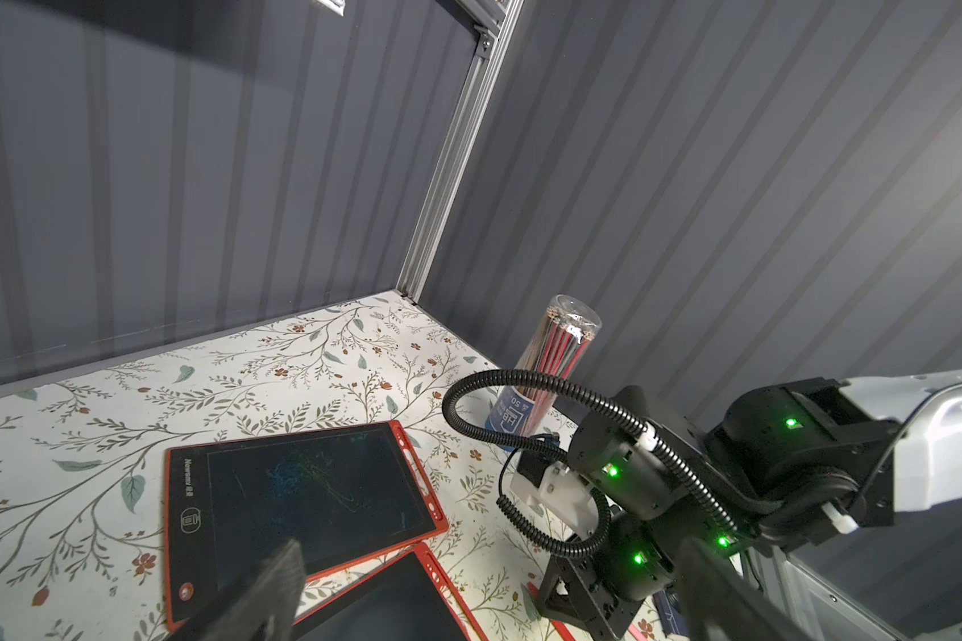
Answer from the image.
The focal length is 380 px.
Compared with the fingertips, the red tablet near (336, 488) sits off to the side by 0.144 metres to the left.
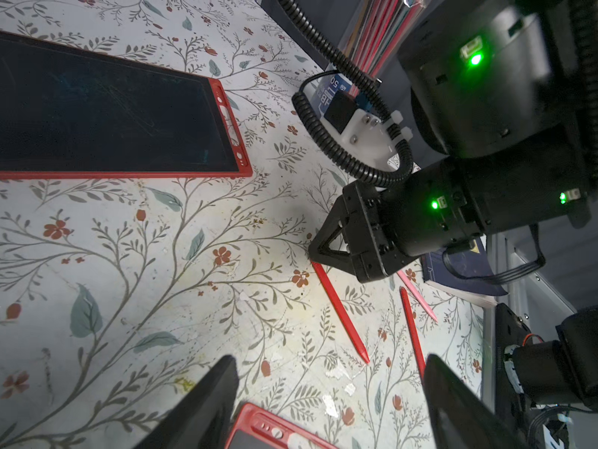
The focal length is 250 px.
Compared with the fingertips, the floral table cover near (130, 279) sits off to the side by 0.140 metres to the left.
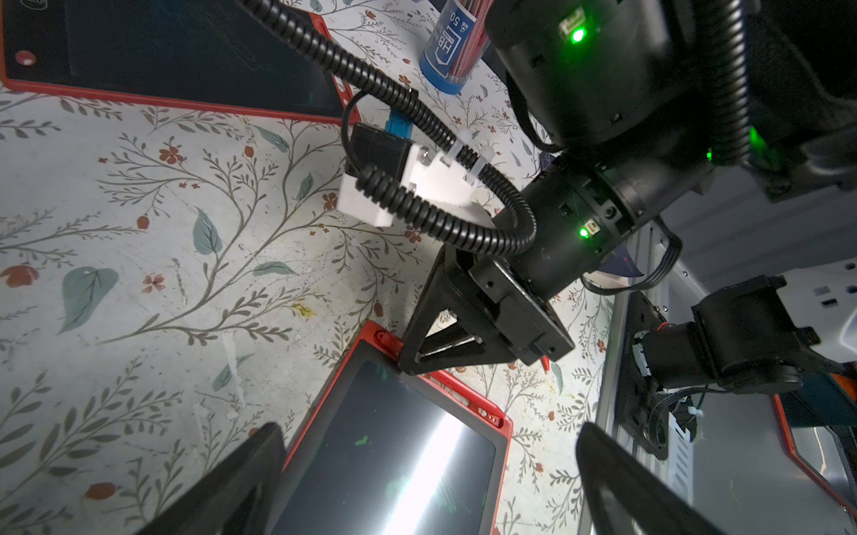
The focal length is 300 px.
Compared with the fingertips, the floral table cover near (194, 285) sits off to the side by 0.139 metres to the left.
